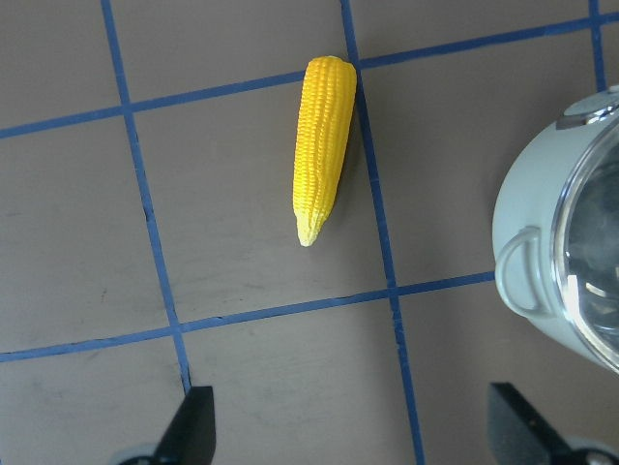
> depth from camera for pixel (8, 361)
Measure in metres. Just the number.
0.498
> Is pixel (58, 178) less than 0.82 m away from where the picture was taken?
yes
